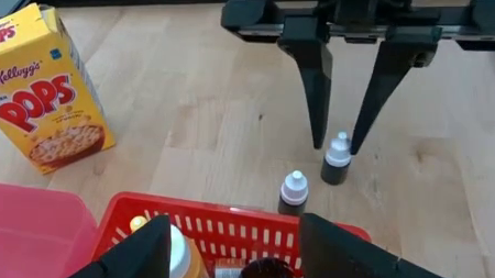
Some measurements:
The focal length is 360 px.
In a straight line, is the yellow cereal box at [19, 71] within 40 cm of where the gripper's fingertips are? yes
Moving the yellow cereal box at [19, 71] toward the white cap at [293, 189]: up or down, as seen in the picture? down
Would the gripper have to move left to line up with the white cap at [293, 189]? no
